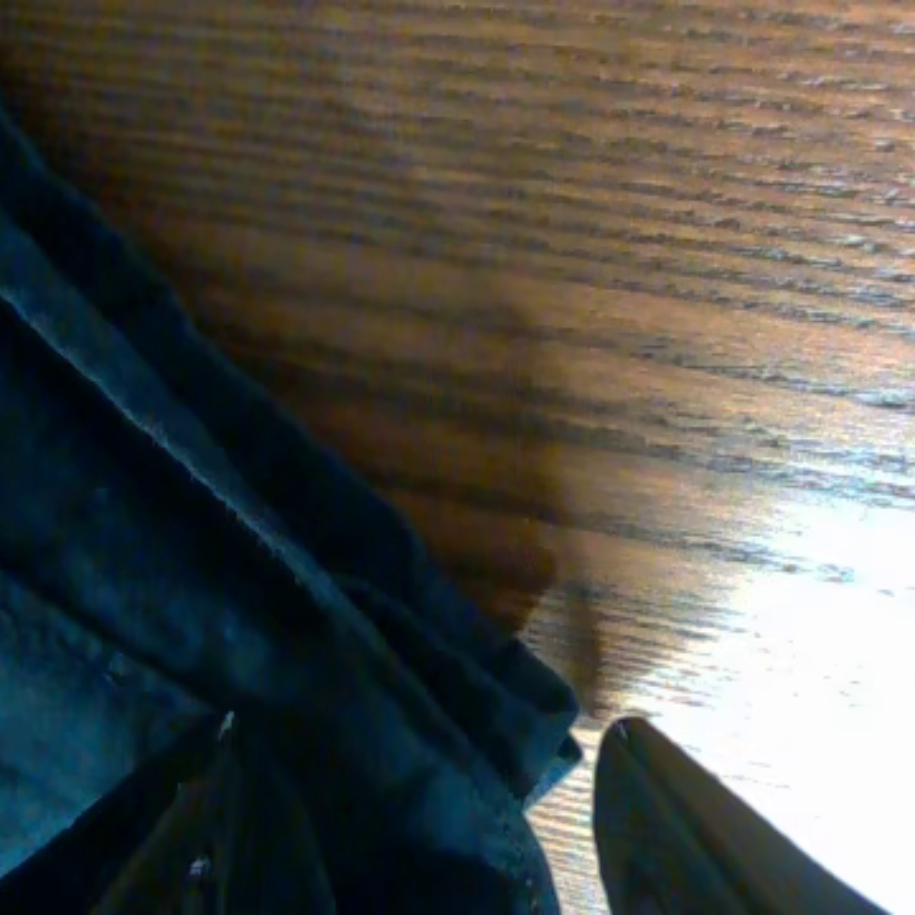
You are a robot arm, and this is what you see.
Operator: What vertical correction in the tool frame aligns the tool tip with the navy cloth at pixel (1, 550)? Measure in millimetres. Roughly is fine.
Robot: Up by 16mm.
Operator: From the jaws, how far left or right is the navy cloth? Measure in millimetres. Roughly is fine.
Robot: Left by 54mm.
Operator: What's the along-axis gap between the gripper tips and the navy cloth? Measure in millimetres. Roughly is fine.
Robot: Roughly 20mm.
